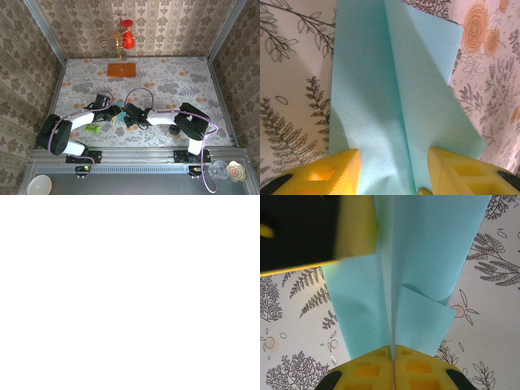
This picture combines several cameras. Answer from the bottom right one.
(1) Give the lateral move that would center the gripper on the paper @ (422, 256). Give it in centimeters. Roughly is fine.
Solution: 2 centimeters right.
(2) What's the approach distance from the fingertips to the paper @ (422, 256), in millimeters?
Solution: Roughly 33 millimeters.
